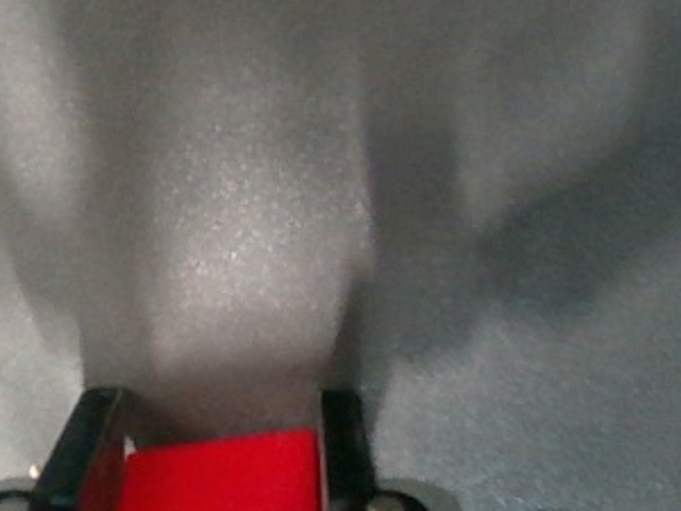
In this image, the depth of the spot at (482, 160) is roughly 13 cm.
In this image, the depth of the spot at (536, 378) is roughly 15 cm.
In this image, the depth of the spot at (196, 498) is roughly 15 cm.
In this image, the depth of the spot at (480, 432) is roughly 16 cm.
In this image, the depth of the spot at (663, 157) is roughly 13 cm.
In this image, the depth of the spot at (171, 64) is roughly 12 cm.
